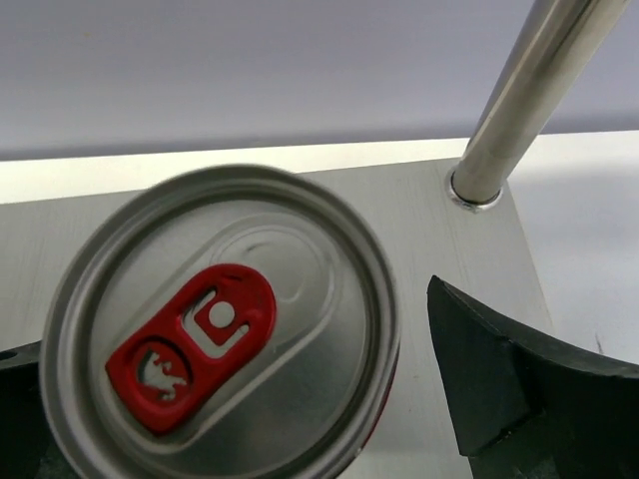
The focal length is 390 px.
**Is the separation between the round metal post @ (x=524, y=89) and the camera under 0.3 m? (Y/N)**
Y

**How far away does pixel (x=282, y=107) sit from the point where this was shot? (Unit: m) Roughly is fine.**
0.25 m

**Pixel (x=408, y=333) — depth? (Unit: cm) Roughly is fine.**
17 cm

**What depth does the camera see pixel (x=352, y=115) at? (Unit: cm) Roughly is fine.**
26 cm

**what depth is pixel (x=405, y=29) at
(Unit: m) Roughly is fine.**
0.20 m

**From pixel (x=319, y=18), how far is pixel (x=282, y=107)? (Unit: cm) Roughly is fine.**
6 cm

